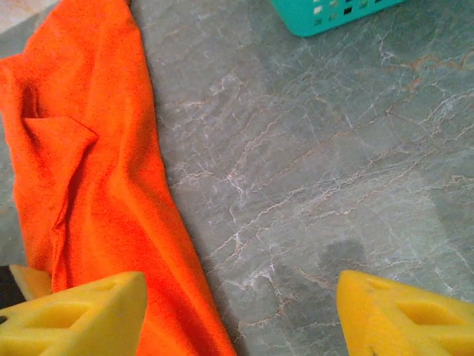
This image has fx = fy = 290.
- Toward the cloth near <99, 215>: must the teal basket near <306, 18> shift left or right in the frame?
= left
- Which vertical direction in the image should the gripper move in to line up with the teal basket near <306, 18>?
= up
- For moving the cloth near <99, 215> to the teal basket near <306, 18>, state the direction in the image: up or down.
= up
